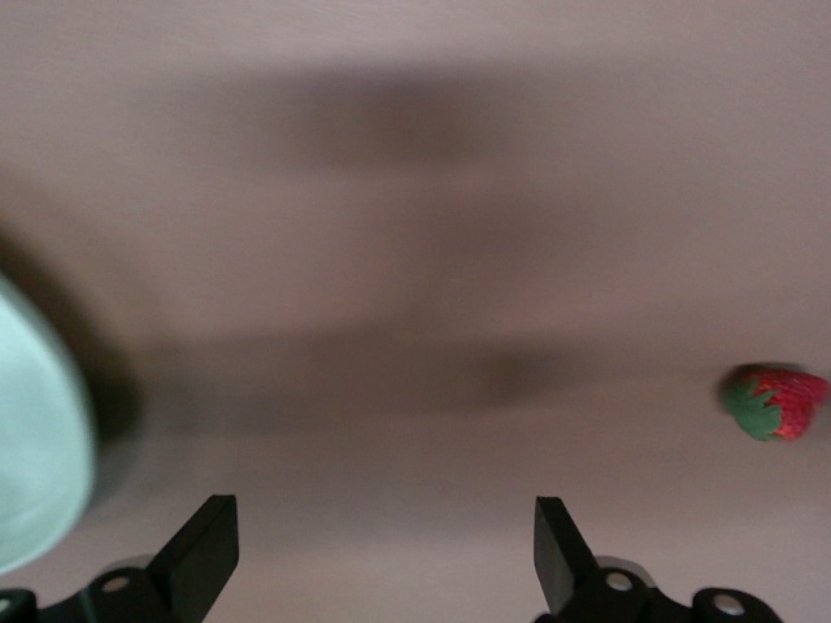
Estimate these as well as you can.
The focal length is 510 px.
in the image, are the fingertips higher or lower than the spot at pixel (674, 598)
higher
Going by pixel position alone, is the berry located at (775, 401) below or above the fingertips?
above
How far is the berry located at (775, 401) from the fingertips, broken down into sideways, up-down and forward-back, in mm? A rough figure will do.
right by 165, then up by 21, then forward by 55
